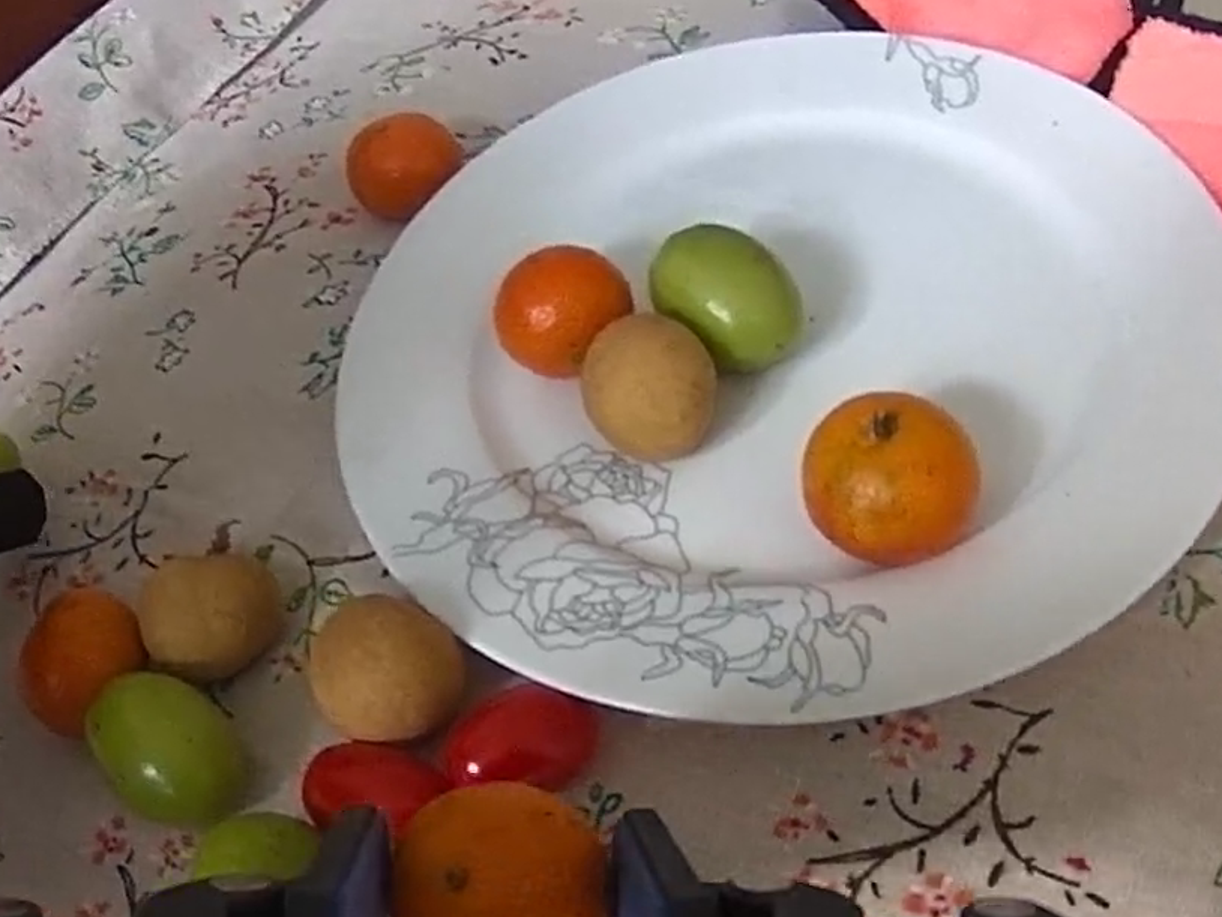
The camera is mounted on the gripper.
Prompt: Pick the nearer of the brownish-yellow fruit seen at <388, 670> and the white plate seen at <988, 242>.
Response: Looks like the brownish-yellow fruit.

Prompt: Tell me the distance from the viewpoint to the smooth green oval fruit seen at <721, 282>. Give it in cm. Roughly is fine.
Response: Maybe 21 centimeters.

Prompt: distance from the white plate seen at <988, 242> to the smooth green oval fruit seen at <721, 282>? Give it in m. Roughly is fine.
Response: Around 0.07 meters.

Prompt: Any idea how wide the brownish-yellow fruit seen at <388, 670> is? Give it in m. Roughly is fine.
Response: About 0.03 meters, judging by the image.

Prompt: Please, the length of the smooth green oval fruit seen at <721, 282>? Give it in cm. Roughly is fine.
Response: Around 3 centimeters, longest side.

